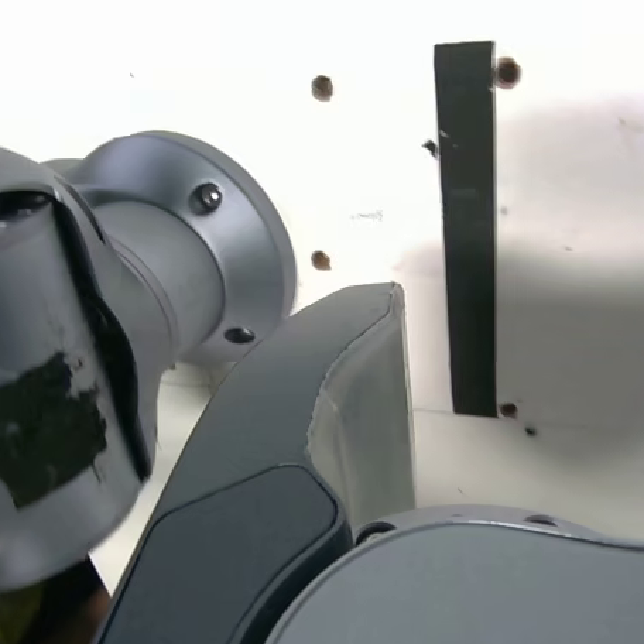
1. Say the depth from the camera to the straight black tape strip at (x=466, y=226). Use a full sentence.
The straight black tape strip at (x=466, y=226) lies at roughly 207 mm from the camera.
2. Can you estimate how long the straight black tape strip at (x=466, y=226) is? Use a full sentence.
The maximum extent of the straight black tape strip at (x=466, y=226) is roughly 149 mm.
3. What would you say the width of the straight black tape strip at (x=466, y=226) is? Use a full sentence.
Edge to edge, the straight black tape strip at (x=466, y=226) spans 20 mm.
